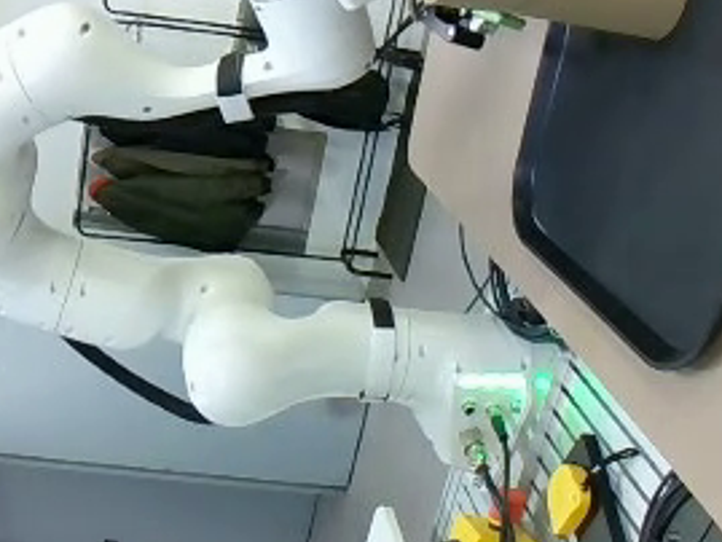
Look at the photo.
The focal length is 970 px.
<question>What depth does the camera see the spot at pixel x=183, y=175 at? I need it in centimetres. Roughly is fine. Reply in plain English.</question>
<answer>Looking through the camera, the spot at pixel x=183, y=175 is about 402 cm away.</answer>
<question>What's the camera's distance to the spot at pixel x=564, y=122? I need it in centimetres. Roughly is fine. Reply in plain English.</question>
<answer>The scene depth at the spot at pixel x=564, y=122 is 75 cm.</answer>
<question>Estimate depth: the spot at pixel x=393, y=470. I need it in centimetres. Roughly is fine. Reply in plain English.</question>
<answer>In this image, the depth of the spot at pixel x=393, y=470 is roughly 397 cm.</answer>
